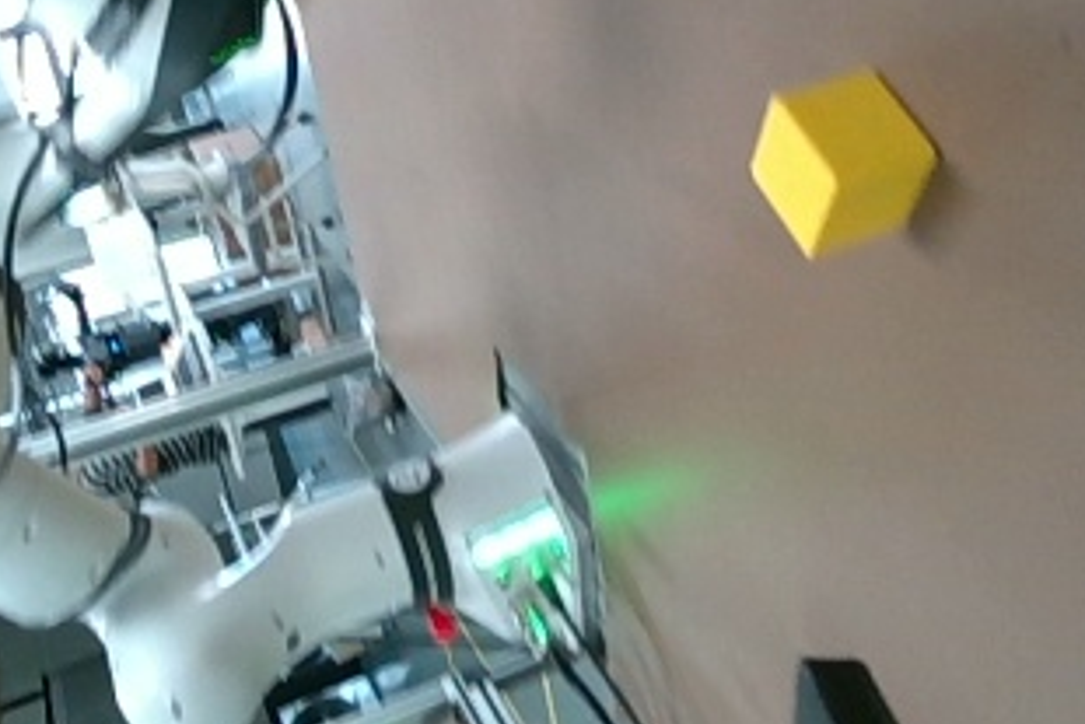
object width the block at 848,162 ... 6.4 centimetres
